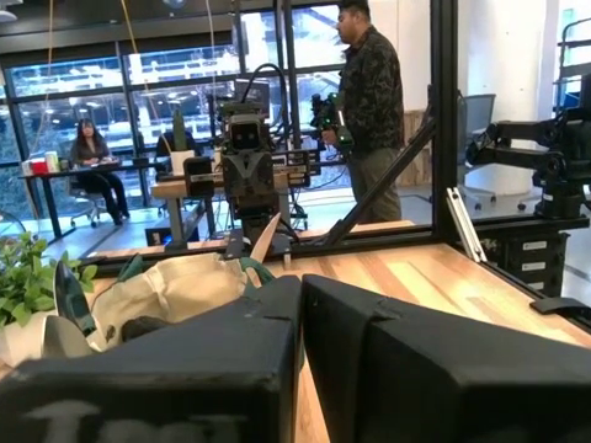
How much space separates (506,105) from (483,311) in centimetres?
434.3

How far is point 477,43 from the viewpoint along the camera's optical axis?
418.2cm

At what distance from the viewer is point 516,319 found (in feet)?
1.647

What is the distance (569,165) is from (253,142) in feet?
1.973

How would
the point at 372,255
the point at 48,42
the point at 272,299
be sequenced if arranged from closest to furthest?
the point at 272,299, the point at 372,255, the point at 48,42

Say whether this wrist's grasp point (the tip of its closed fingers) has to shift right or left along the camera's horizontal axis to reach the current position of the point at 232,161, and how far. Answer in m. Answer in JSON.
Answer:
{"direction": "left", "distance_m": 0.096}

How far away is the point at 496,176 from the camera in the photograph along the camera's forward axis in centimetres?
429.5

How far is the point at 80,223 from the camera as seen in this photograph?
4.217m

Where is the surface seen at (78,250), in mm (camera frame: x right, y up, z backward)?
(-2005, -266, -3521)

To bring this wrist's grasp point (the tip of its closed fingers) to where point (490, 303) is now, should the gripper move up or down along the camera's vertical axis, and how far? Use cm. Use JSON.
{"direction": "down", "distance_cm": 8.9}

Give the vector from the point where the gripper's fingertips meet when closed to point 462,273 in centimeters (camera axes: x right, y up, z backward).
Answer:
(26.1, -6.3, -54.1)

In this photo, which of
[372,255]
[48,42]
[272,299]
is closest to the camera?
[272,299]

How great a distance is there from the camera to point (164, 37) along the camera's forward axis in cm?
428.5

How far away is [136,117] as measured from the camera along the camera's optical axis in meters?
4.326

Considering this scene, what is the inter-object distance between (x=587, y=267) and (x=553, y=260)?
2369 mm

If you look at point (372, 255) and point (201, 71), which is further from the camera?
point (201, 71)

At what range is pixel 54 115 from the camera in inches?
166.58

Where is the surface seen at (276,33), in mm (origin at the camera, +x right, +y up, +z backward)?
(-212, 2025, -4304)

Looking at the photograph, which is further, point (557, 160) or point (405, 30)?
point (405, 30)

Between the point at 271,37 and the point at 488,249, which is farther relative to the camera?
the point at 271,37

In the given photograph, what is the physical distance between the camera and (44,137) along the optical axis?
4241 millimetres

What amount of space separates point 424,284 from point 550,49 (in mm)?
4643

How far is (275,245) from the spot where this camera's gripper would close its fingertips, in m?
0.667

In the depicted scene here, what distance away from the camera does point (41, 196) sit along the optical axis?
410.5 cm

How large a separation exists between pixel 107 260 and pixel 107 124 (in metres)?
4.067

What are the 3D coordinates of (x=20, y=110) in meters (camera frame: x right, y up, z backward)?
(-3.047, 1.237, -4.173)

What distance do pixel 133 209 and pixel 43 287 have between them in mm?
4292
